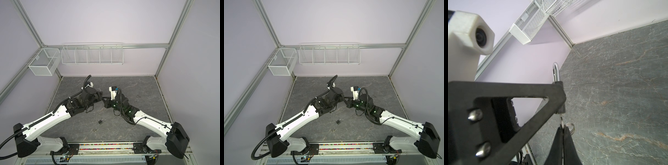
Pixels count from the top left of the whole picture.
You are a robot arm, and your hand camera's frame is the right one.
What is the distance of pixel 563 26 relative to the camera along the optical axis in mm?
694

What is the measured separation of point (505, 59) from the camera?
1.883ft

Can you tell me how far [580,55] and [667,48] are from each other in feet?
1.289

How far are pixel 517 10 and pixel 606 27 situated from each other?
54.4cm

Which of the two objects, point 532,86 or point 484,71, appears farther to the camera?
point 484,71

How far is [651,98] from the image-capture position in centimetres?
25.0

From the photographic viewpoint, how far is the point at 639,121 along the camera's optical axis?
244mm

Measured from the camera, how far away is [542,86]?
7.9 cm

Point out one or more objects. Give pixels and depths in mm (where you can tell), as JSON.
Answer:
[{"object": "padlock", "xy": [561, 110], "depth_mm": 87}, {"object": "thin silver key", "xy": [561, 120]}, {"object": "key ring", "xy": [570, 126]}]

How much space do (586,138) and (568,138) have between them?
0.977ft

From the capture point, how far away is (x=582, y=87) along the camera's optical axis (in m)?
0.454

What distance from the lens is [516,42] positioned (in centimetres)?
59.3

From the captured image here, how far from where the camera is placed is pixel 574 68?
0.585 metres

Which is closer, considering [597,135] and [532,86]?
[532,86]

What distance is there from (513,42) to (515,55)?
0.237 feet

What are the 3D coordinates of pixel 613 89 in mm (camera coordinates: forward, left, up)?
(340, -210, -24)

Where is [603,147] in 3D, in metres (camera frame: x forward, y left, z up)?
(0.277, -0.137, -0.181)

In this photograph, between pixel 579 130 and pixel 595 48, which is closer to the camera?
pixel 579 130
